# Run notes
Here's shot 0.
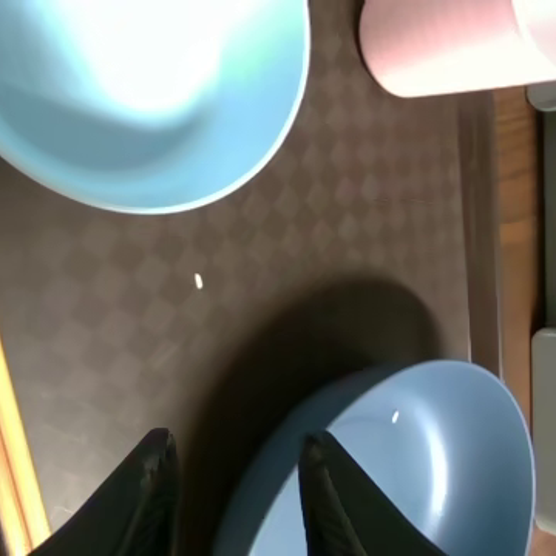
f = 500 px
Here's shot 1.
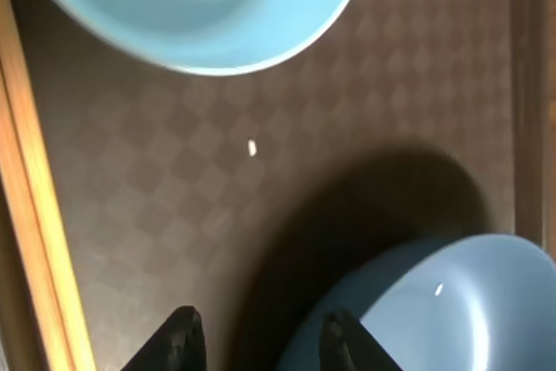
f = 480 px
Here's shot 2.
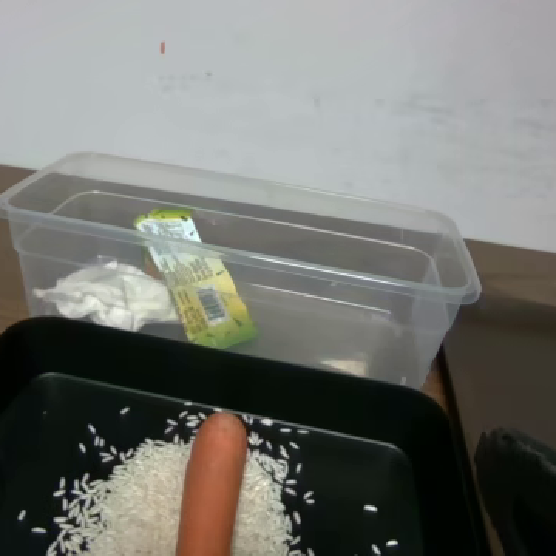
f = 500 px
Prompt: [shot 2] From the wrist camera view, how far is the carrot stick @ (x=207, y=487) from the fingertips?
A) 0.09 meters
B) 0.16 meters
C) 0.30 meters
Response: B)

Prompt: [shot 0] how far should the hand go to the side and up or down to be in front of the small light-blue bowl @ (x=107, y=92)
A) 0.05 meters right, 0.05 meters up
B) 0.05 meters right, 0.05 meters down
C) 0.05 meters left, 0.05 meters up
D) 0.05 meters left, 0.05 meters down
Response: C)

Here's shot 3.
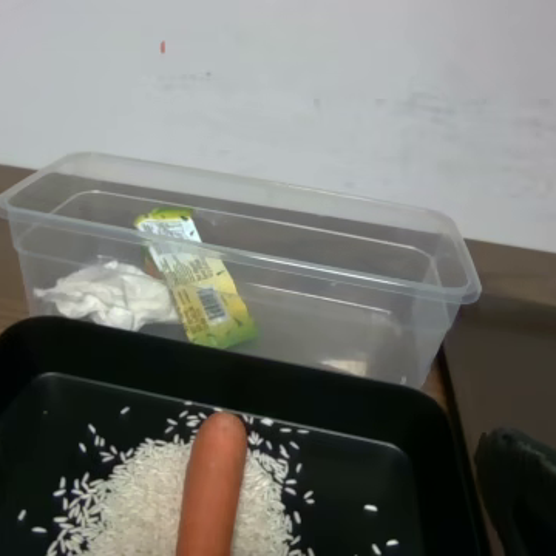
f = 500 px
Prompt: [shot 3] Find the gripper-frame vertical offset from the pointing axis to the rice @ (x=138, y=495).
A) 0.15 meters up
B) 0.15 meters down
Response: B)

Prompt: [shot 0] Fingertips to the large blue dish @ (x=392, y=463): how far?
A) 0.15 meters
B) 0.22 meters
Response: B)

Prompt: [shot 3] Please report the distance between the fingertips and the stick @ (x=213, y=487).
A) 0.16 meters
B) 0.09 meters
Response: A)

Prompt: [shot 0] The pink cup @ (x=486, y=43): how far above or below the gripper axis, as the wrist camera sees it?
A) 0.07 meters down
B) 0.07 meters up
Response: B)

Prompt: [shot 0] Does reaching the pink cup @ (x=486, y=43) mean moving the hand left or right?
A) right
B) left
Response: A)

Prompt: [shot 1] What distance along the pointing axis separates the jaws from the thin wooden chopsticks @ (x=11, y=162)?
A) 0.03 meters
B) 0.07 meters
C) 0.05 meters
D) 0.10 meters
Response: B)

